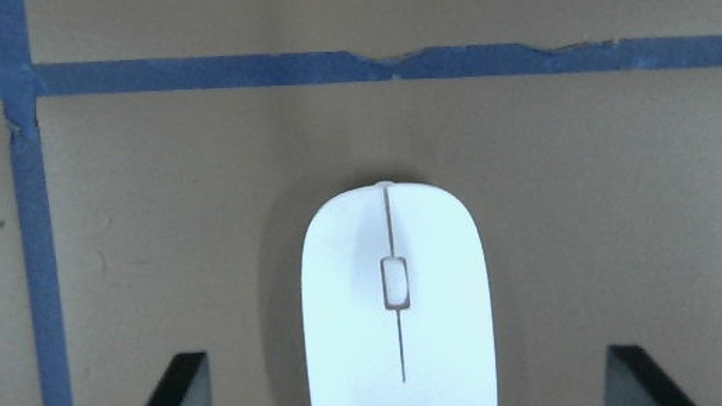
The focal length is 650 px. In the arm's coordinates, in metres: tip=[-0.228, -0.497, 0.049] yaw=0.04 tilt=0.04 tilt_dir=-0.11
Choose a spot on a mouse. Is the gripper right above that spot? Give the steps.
Mouse: pixel (398, 340)
Going straight down, the gripper lands at: (391, 309)
Gap right in the picture: about 0.002 m
Gap up in the picture: about -0.009 m
Picture right, in the arm's axes = (cos(yaw), sin(yaw)) = (cos(0.04), sin(0.04)) = (0.999, 0.040)
Picture up, in the arm's axes = (-sin(yaw), cos(yaw)) = (-0.040, 0.999)
Move = gap right * picture right + gap up * picture up = 0.002 * (0.999, 0.040) + (-0.009) * (-0.040, 0.999) = (0.002, -0.009) m
Target = tip + move = (-0.228, -0.497) + (0.002, -0.009) = (-0.226, -0.506) m
Distance to move = sqrt(0.002^2 + (-0.009)^2) = 0.009 m
Lined up (within 0.02 m)? 0.009 < 0.02, so yes
